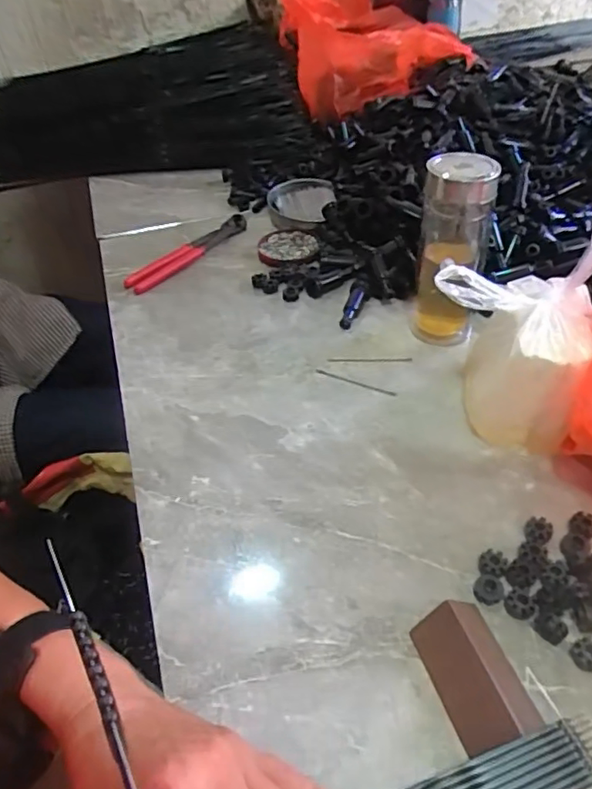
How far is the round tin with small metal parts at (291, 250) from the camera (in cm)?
76.1
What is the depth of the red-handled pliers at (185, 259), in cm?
76.7
